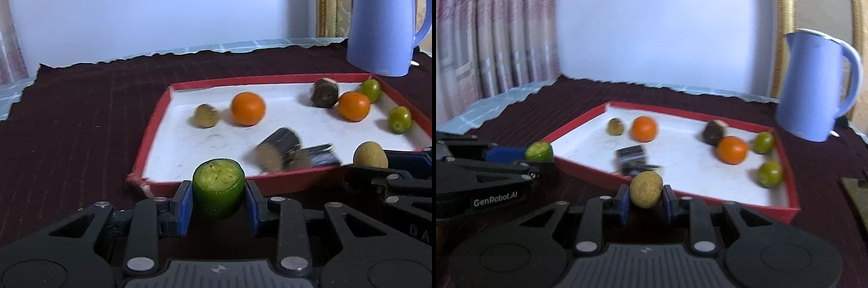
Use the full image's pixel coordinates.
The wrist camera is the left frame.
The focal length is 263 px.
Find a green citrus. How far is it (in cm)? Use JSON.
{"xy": [218, 192], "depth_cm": 13.8}
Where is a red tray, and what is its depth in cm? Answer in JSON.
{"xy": [147, 150], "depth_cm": 24.7}
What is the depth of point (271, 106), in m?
0.355
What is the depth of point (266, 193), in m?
0.210
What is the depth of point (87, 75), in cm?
55.0
